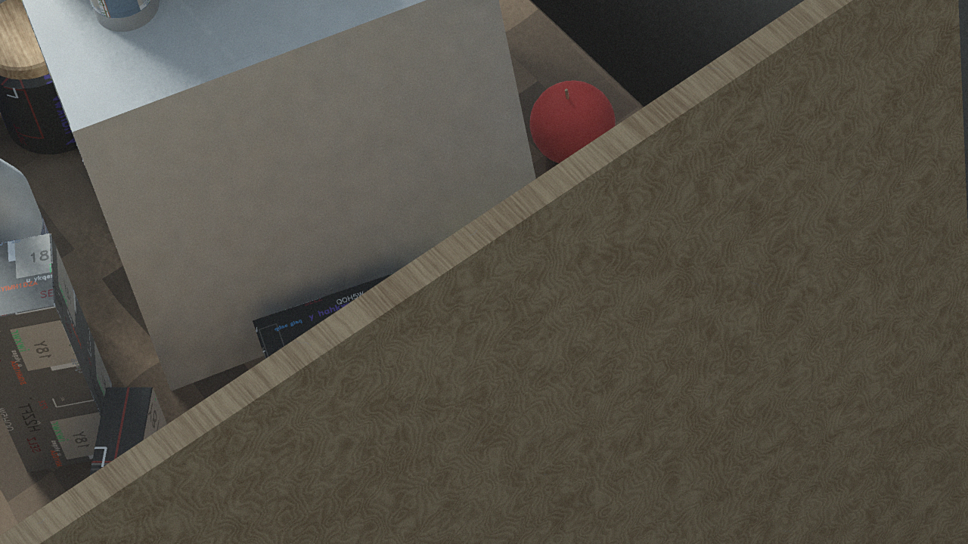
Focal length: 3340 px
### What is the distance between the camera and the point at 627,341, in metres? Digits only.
2.12

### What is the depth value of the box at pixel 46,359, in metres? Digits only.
2.44

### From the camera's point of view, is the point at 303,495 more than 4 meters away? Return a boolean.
False

